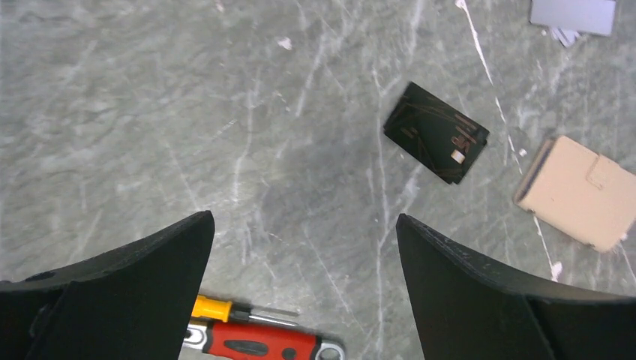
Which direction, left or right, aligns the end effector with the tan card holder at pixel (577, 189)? right
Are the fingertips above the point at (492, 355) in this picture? yes
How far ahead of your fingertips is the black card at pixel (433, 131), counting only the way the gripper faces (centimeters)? about 15.8 centimeters
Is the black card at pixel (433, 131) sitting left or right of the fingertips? right
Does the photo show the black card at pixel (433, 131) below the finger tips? no
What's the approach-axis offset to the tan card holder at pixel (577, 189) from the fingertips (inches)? about 4.4 inches
